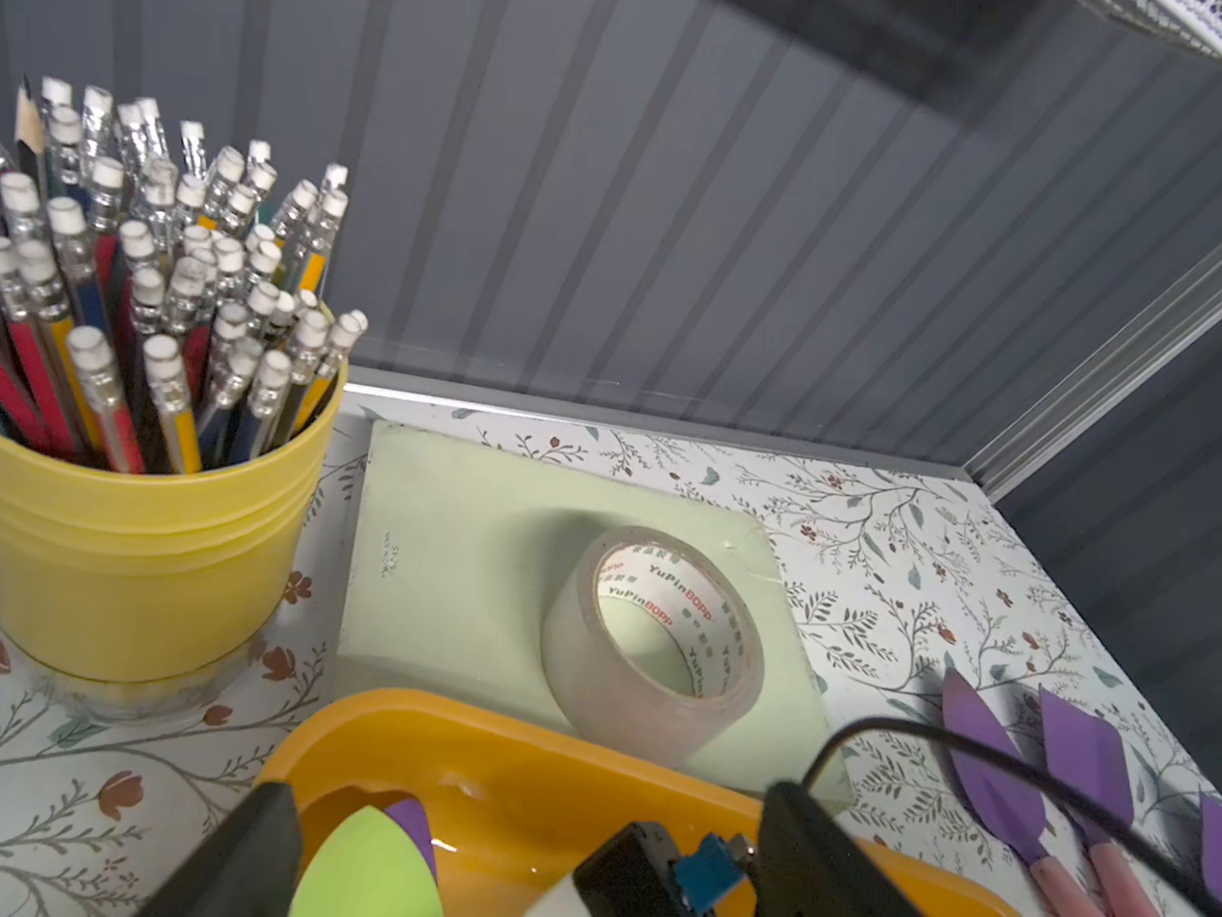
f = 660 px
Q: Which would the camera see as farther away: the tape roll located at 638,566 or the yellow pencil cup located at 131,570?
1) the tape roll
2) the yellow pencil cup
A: 1
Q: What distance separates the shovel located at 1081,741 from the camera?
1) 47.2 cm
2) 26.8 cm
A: 1
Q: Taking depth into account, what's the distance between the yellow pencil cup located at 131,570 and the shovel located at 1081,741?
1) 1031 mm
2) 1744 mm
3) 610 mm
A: 3
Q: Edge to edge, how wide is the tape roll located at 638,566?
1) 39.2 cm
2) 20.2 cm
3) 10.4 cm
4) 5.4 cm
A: 3
